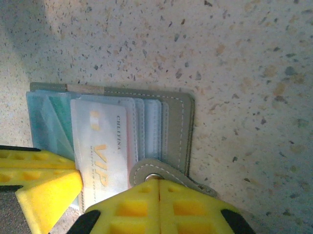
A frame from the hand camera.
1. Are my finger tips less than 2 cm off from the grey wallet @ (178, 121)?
No.
